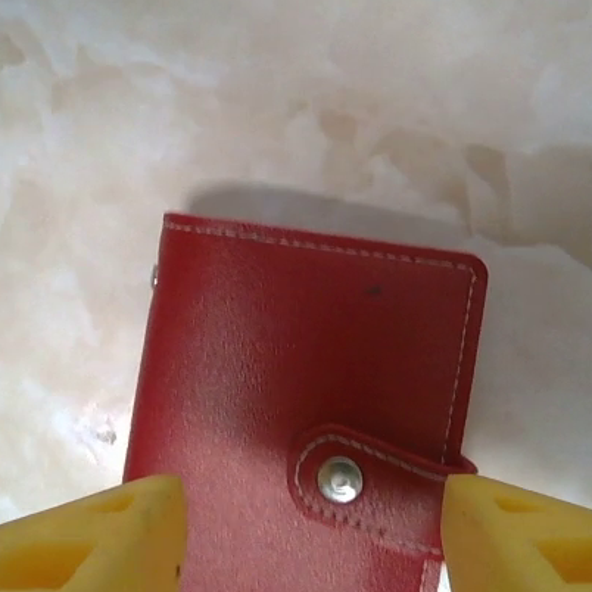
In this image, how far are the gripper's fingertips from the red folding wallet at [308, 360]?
1.5 inches
